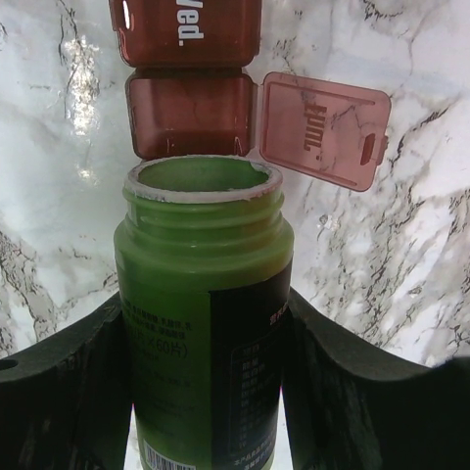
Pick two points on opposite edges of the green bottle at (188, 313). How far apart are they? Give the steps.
Real size ≈ 4.4 cm
Endpoints: (124, 313), (287, 313)
Size in pixels = 287 - 124 = 163 px
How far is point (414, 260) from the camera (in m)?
0.185
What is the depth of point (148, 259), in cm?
8.7
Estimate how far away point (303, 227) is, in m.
0.171
